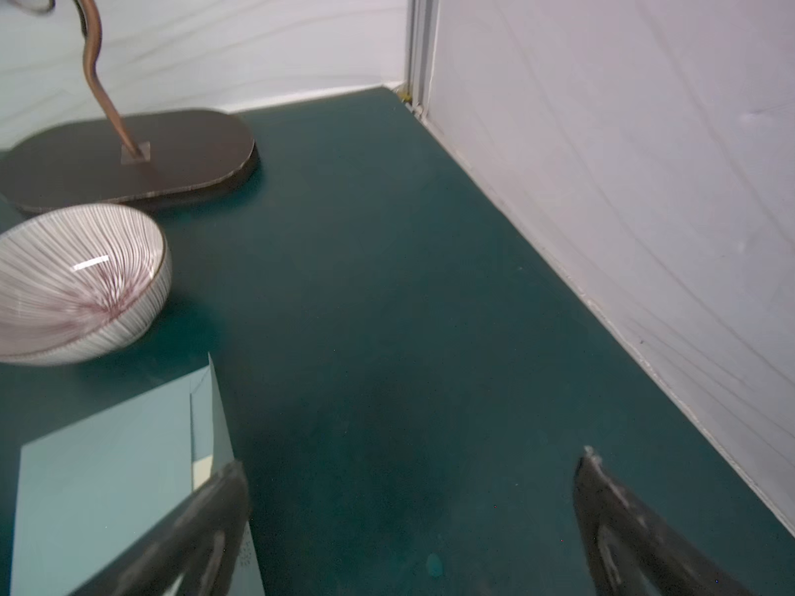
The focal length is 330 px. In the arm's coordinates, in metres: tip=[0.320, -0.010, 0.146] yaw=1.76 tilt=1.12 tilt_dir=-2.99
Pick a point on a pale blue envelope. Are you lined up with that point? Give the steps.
Pale blue envelope: at (115, 484)
Where the gripper would land if it went straight down: (390, 527)
Error right in the picture ≈ -0.165 m
Error up in the picture ≈ 0.017 m
Picture right, in the arm's axes = (cos(yaw), sin(yaw)) = (cos(1.76), sin(1.76)) = (-0.188, 0.982)
Picture up, in the arm's axes = (-sin(yaw), cos(yaw)) = (-0.982, -0.188)
Move = error right × picture right + error up × picture up = -0.165 × (-0.188, 0.982) + 0.017 × (-0.982, -0.188) = (0.014, -0.165) m
Goal = tip + move = (0.320, -0.010) + (0.014, -0.165) = (0.334, -0.175) m
Length of the move = √(0.014² + (-0.165)²) = 0.166 m
Lined up (within 0.02 m)? 0.166 ≥ 0.02, so no
